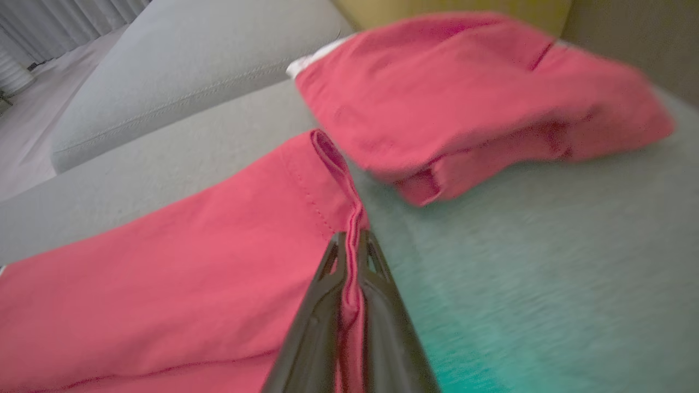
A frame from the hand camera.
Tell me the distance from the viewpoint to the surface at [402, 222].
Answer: 132 millimeters.
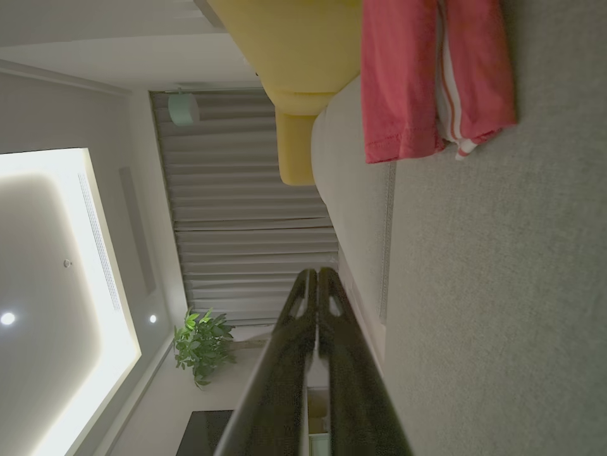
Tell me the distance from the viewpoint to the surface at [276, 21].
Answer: 571 millimeters.
